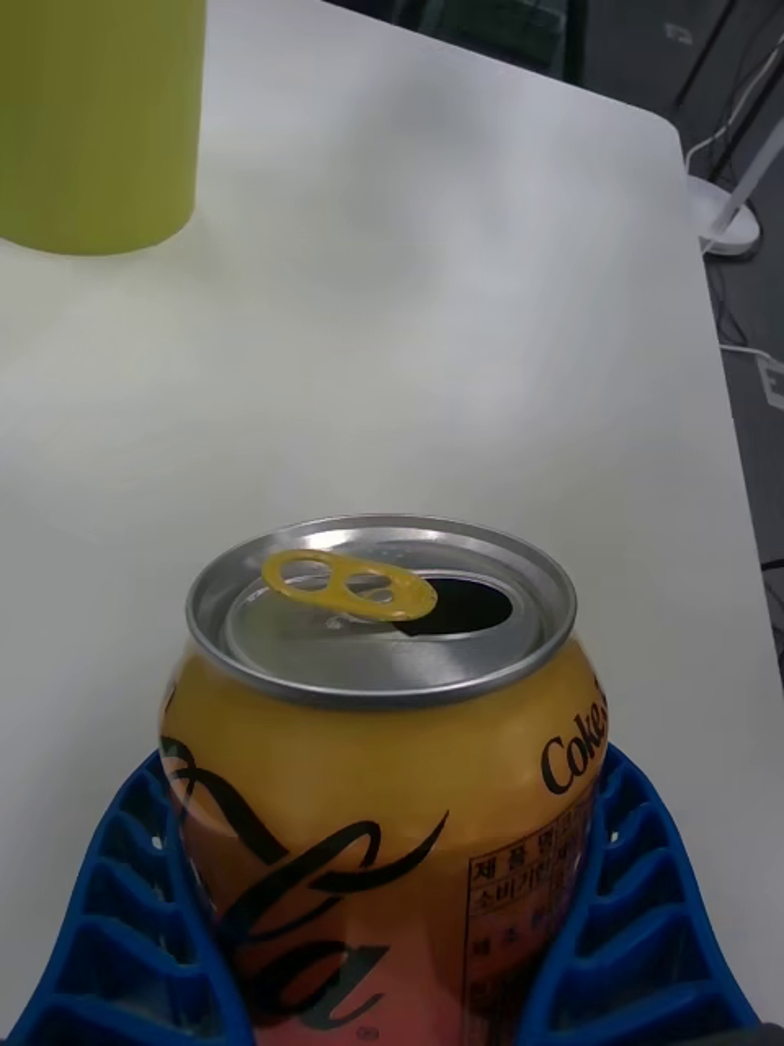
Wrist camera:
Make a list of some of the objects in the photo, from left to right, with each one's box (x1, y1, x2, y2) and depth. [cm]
green cup: [0, 0, 206, 255]; 35.7 cm
white lamp base: [688, 177, 761, 257]; 235.7 cm

